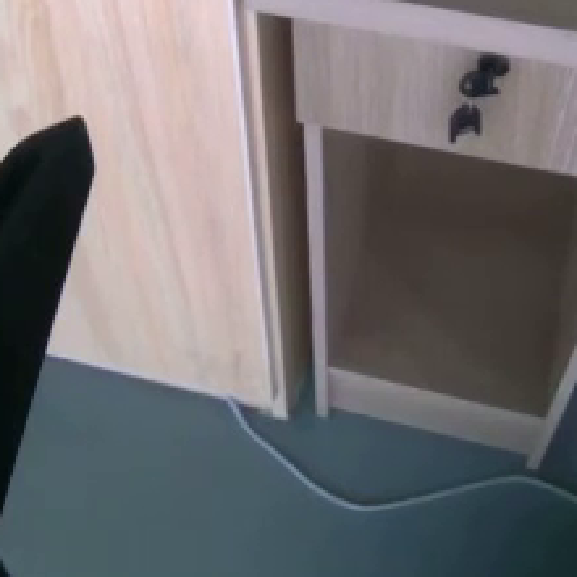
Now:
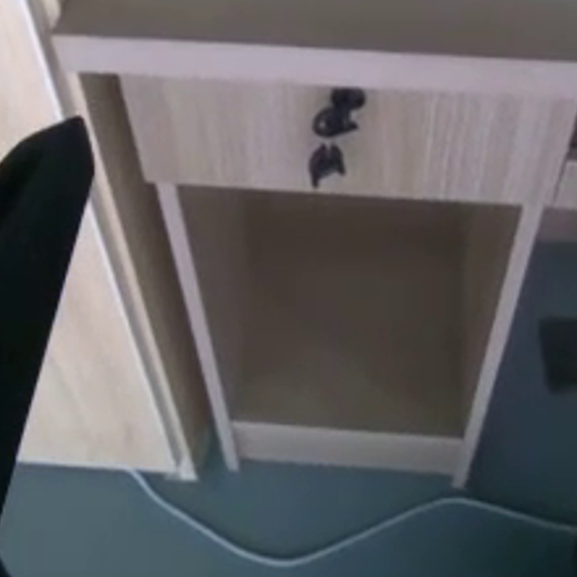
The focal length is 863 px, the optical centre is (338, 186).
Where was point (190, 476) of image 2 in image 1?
[281, 413]
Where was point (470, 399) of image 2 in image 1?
[557, 380]
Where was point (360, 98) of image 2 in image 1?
[505, 65]
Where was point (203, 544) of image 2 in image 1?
[286, 477]
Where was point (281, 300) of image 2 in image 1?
[388, 265]
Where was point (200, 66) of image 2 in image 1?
[367, 20]
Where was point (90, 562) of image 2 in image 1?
[182, 475]
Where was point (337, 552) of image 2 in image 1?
[408, 506]
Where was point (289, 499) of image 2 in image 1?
[370, 451]
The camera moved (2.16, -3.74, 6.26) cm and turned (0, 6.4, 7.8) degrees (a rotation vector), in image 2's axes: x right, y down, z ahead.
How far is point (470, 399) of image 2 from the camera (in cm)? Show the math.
Match in image 1: (557, 380)
Lens distortion: small
Without the rotation = (557, 380) rotated by (0, -6.4, -7.8) degrees = (481, 351)
Disparity in y = 351 - 399 = -48 px
Pixels from centre = 351 - 186 = 165 px
Depth = (focal length * move down - pixels from centre * move ahead) / disparity = (863 * (-3.74) - 165 * 6.26) / (-48) = (-3227.62 - 1032.9) / (-48) = -4260.52 / (-48) = 88.8 cm
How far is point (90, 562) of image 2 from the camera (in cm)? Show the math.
Match in image 1: (182, 475)
Lens distortion: small
Without the rotation = (182, 475) rotated by (0, -6.4, -7.8) degrees = (123, 508)
Disparity in y = 508 - 562 = -54 px
Pixels from centre = 508 - 186 = 322 px
Depth = (focal length * move down - pixels from centre * move ahead) / disparity = (863 * (-3.74) - 322 * 6.26) / (-54) = (-3227.62 - 2015.72) / (-54) = -5243.34 / (-54) = 97.1 cm
